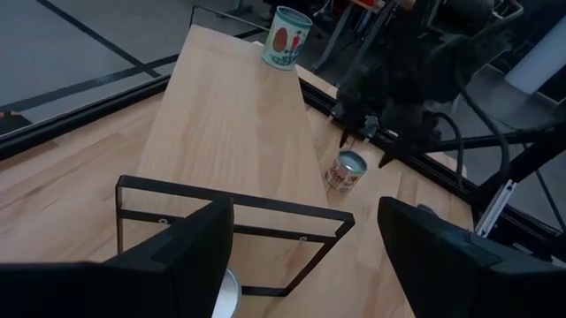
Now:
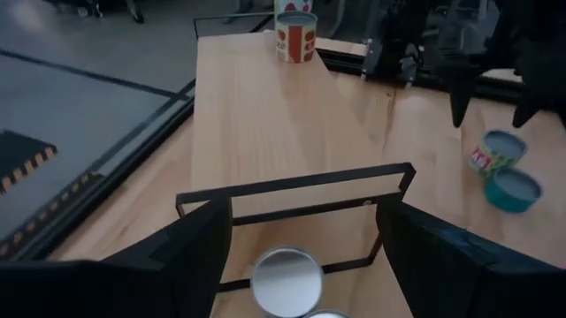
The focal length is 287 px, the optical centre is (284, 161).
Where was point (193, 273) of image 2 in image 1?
on the gripper
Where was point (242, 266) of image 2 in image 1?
hidden
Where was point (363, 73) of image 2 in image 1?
[331, 115]
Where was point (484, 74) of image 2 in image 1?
[428, 153]
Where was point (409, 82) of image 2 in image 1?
[368, 138]
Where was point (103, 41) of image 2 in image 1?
out of view
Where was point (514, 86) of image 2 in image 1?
[448, 172]
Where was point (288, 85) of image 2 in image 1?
[265, 103]
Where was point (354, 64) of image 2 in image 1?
[326, 104]
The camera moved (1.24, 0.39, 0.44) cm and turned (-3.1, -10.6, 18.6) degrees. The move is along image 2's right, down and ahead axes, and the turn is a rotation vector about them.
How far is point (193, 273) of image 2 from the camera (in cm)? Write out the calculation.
Same point in image 1: it moves with the camera, so can't triangulate
Depth by eye ≈ 6.9 cm
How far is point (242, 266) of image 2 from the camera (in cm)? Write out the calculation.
Same point in image 1: hidden, so can't triangulate
Depth by eye ≈ 37.2 cm
